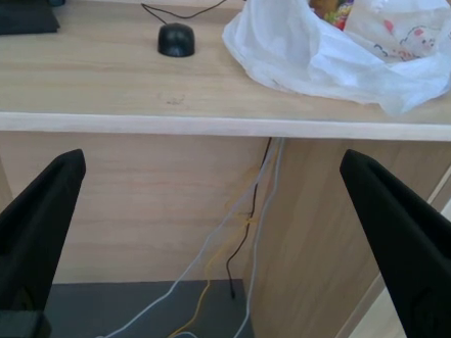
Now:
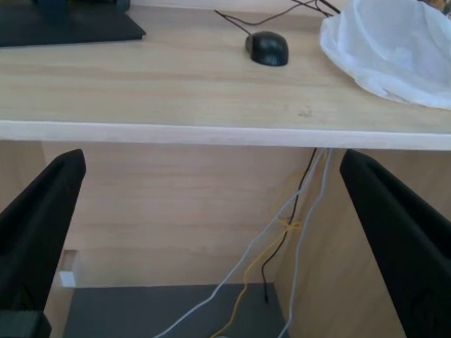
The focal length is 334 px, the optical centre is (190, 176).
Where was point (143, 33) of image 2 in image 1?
[58, 26]
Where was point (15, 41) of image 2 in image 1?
out of view
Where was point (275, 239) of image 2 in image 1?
[238, 235]
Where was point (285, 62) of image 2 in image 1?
[190, 54]
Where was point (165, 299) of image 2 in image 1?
[130, 293]
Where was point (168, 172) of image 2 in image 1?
[123, 166]
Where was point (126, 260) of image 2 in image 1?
[92, 255]
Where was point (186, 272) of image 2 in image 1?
[153, 267]
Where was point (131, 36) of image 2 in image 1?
[46, 29]
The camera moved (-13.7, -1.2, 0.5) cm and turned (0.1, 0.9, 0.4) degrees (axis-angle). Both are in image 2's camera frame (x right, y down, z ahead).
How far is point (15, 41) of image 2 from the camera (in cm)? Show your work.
In image 1: out of view, so can't triangulate
Depth by eye ≈ 42.0 cm
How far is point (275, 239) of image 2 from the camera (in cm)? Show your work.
In image 1: (238, 235)
Lens distortion: small
With the camera's turn undone = (238, 235) rotated by (-0.1, -0.9, -0.4) degrees = (233, 235)
Parallax in x = 233 - 275 = -42 px
Pixels from centre = 233 - 190 = 43 px
Depth = (focal length * move right - pixels from centre * move ahead) / parallax = (334 * (-13.7) - 43 * 0.5) / (-42) = (-4575.8 - 21.5) / (-42) = -4597.3 / (-42) = 109.5 cm
